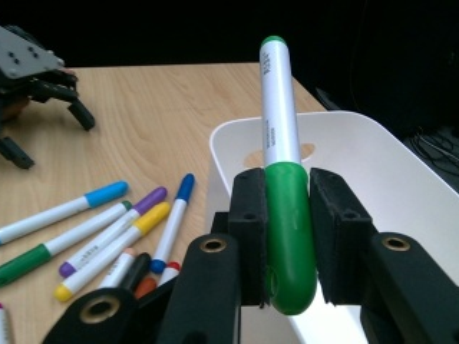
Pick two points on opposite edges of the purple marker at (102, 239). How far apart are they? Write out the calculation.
True size ≈ 13.0 cm
Opposite edges: (60, 274), (165, 189)
Apparent size = √((165 − 60)² + (274 − 189)²) = 135 px
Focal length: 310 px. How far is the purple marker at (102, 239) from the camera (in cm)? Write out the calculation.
Depth = focal length × true size ÷ apparent size = 310 × 13.0 ÷ 135 = 29.9 cm
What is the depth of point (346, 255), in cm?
7.4
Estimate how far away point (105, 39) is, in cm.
89.8
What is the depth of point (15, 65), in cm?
31.7
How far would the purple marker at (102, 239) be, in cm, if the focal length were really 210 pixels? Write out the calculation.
Depth = focal length × true size ÷ apparent size = 210 × 13.0 ÷ 135 = 20.2 cm
